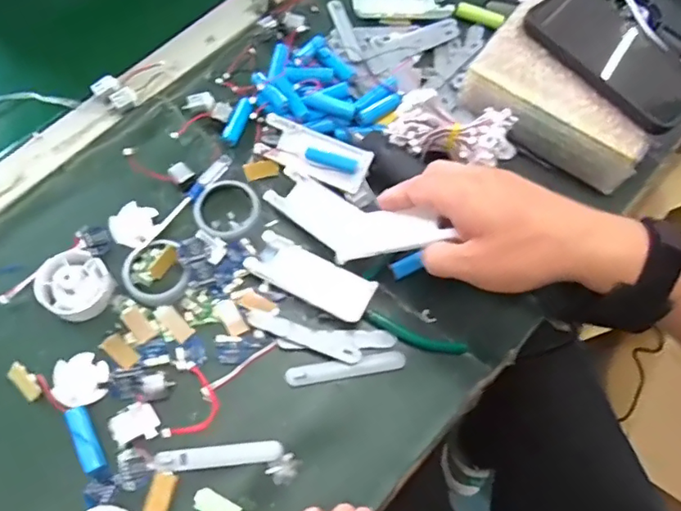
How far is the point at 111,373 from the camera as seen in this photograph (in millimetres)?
411

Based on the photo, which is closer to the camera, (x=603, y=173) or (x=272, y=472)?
(x=272, y=472)

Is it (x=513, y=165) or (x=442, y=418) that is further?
(x=513, y=165)

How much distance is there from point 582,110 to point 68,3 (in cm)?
54.1

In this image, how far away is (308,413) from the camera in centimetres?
46.5

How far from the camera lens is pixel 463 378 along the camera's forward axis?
17.85 inches

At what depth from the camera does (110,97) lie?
49.8cm

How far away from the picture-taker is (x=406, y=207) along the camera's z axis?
1.351 ft

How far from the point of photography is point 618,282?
1.098ft

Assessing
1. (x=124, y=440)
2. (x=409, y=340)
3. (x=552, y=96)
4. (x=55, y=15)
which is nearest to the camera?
(x=124, y=440)

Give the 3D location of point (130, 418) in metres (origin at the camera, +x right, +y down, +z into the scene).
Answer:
(-0.161, 0.125, 0.399)

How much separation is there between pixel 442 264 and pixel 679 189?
618 mm

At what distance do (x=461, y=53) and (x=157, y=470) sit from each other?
1.576ft

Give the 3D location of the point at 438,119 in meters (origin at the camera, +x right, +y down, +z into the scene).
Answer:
(0.088, -0.123, 0.503)

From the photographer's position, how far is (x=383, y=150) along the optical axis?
0.49m

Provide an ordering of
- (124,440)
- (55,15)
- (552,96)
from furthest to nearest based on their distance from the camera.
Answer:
1. (55,15)
2. (552,96)
3. (124,440)

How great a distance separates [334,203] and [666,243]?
245mm

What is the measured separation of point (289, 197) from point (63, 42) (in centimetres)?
32.1

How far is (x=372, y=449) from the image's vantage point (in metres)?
0.47

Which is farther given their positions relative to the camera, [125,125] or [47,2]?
[47,2]

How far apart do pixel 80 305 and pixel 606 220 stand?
393mm

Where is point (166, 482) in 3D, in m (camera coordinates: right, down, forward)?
(-0.129, 0.168, 0.385)

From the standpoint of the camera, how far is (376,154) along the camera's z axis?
49.7cm
